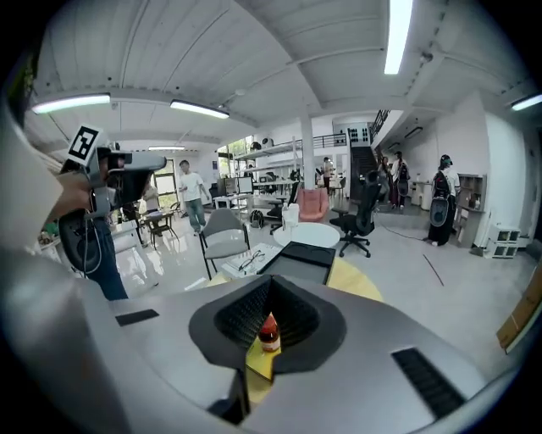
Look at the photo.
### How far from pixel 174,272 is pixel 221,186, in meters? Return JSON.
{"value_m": 2.287}

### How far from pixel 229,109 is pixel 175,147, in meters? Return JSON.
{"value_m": 2.649}

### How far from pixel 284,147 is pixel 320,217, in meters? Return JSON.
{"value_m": 1.885}

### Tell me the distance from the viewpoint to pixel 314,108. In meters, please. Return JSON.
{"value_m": 2.487}

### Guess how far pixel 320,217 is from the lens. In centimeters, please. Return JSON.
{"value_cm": 223.5}

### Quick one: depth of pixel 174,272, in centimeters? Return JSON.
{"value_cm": 164.5}

